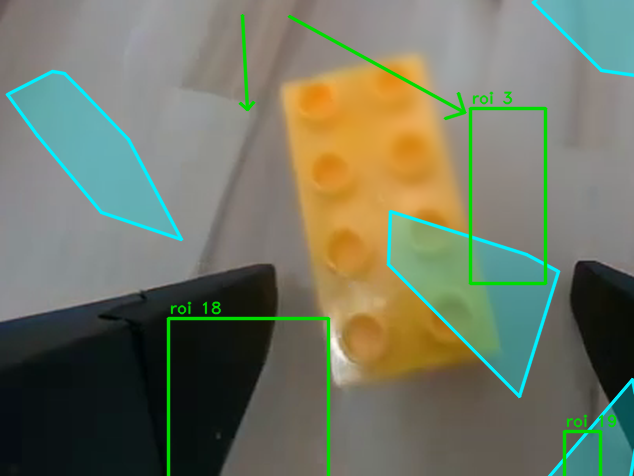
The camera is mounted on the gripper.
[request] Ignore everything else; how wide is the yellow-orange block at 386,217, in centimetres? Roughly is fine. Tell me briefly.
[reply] I'd say 3 centimetres.
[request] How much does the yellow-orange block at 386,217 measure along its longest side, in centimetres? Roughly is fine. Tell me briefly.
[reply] Around 6 centimetres, longest side.
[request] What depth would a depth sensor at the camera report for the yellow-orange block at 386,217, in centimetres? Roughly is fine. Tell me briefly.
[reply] 10 centimetres from the camera.
